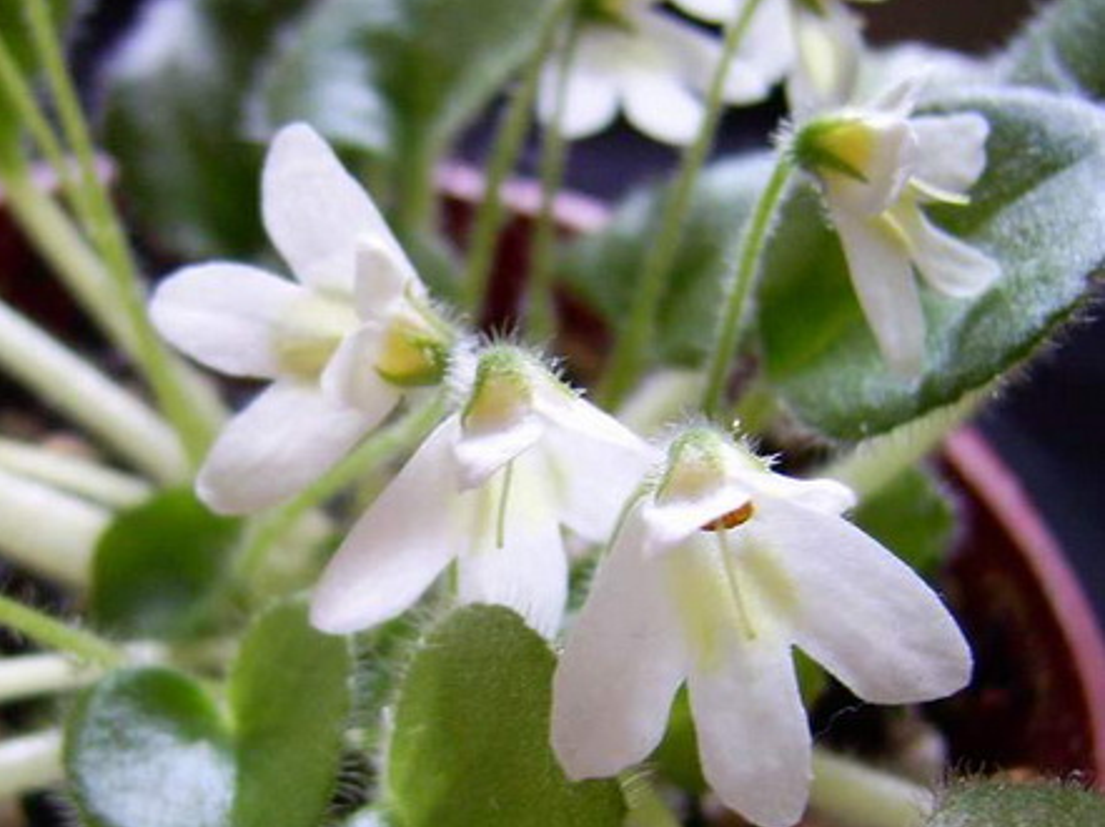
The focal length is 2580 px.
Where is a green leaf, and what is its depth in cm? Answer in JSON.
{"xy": [216, 765], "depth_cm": 11.1}
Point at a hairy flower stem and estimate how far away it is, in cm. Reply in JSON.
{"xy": [675, 221], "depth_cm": 13.0}
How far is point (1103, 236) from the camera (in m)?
0.107
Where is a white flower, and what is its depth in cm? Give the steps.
Position in the image: (742, 625)
Endpoints: (557, 690), (913, 575)
Size in pixels = √((913 − 557)² + (690 − 575)²) = 374 px
True size ≈ 1.4 cm
Depth = focal length × true size ÷ size in pixels = 2580 × 1.4 ÷ 374 = 9.7 cm
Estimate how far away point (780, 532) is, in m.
0.097
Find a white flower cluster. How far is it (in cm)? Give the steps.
Position in the image: (537, 487)
Endpoints: (176, 276), (928, 697)
Size in pixels = √((928 − 176)² + (697 − 276)²) = 862 px
True size ≈ 3.3 cm
Depth = focal length × true size ÷ size in pixels = 2580 × 3.3 ÷ 862 = 9.9 cm
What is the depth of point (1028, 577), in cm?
14.3
